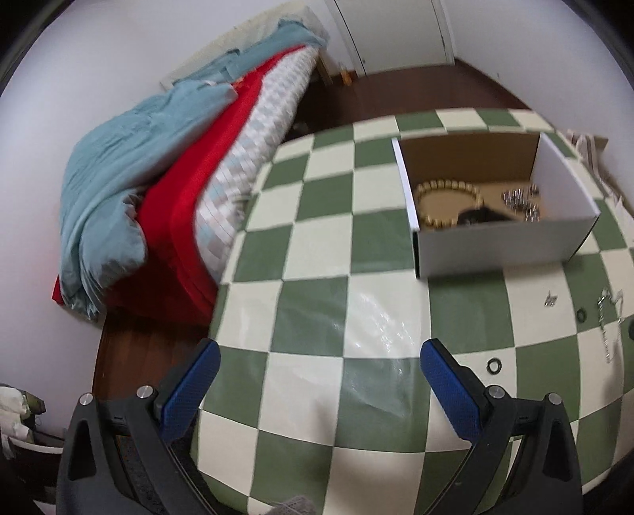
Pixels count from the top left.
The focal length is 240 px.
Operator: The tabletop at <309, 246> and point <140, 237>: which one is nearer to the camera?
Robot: the tabletop at <309, 246>
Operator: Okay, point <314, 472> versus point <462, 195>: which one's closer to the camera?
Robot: point <314, 472>
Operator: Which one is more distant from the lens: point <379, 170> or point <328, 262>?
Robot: point <379, 170>
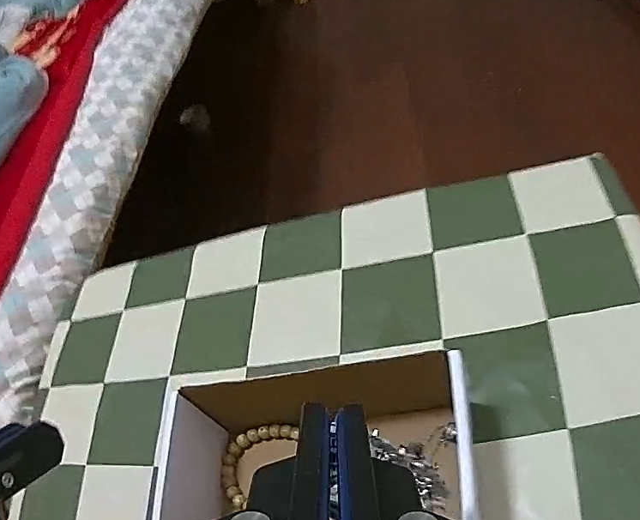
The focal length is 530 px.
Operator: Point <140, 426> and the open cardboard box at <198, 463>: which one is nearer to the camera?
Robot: the open cardboard box at <198, 463>
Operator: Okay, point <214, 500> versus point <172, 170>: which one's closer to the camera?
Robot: point <214, 500>
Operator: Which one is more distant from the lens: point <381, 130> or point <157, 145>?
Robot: point <157, 145>
